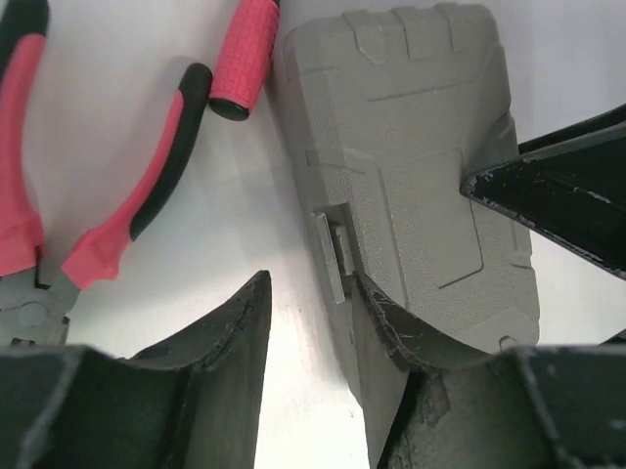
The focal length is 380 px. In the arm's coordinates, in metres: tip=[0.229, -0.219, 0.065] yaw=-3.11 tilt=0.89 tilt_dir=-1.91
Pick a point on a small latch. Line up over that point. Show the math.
Small latch: pixel (333, 252)
Going straight down, the gripper lands at: (267, 264)
Gap right in the image ≈ 0.022 m
Gap up in the image ≈ 0.008 m
Image right, in the arm's axes = (cos(yaw), sin(yaw)) = (cos(-3.11), sin(-3.11)) = (-1.000, -0.032)
Image up, in the arm's axes = (-sin(yaw), cos(yaw)) = (0.032, -1.000)
Move = gap right × image right + gap up × image up = 0.022 × (-1.000, -0.032) + 0.008 × (0.032, -1.000) = (-0.022, -0.009) m
Goal = tip + move = (0.229, -0.219) + (-0.022, -0.009) = (0.207, -0.228) m
Distance to move = √((-0.022)² + (-0.009)²) = 0.024 m
Already lined up (within 0.02 m)? 0.024 ≥ 0.02, so no
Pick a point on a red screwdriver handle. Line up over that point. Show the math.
Red screwdriver handle: pixel (245, 54)
Going straight down, the gripper lands at: (267, 264)
Gap right in the image ≈ -0.015 m
Gap up in the image ≈ 0.099 m
Image right, in the arm's axes = (cos(yaw), sin(yaw)) = (cos(-3.11), sin(-3.11)) = (-1.000, -0.032)
Image up, in the arm's axes = (-sin(yaw), cos(yaw)) = (0.032, -1.000)
Move = gap right × image right + gap up × image up = -0.015 × (-1.000, -0.032) + 0.099 × (0.032, -1.000) = (0.018, -0.099) m
Goal = tip + move = (0.229, -0.219) + (0.018, -0.099) = (0.247, -0.318) m
Distance to move = √(0.018² + (-0.099)²) = 0.101 m
Already lined up (within 0.02 m)? 0.101 ≥ 0.02, so no
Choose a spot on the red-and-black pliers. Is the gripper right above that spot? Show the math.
Red-and-black pliers: pixel (144, 195)
Going straight down, the gripper lands at: (267, 264)
Gap right in the image ≈ -0.059 m
Gap up in the image ≈ 0.036 m
Image right, in the arm's axes = (cos(yaw), sin(yaw)) = (cos(-3.11), sin(-3.11)) = (-1.000, -0.032)
Image up, in the arm's axes = (-sin(yaw), cos(yaw)) = (0.032, -1.000)
Move = gap right × image right + gap up × image up = -0.059 × (-1.000, -0.032) + 0.036 × (0.032, -1.000) = (0.060, -0.034) m
Goal = tip + move = (0.229, -0.219) + (0.060, -0.034) = (0.289, -0.253) m
Distance to move = √(0.060² + (-0.034)²) = 0.069 m
Lined up (within 0.02 m)? 0.069 ≥ 0.02, so no
